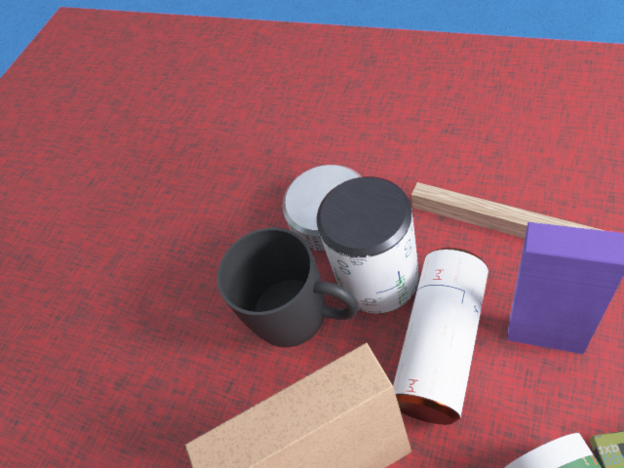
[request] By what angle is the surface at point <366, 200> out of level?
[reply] 0 degrees
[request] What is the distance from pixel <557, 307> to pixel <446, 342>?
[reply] 82 mm
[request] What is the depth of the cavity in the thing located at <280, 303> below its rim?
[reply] 79 mm
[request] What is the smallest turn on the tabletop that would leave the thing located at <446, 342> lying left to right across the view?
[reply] 72 degrees
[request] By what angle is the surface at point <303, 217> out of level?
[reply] 0 degrees
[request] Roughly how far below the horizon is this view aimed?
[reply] 55 degrees
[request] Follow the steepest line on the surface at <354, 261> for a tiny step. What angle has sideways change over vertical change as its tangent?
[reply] 0 degrees
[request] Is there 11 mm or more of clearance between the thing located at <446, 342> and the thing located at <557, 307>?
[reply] Yep
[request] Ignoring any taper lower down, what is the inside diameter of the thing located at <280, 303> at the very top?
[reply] 75 mm
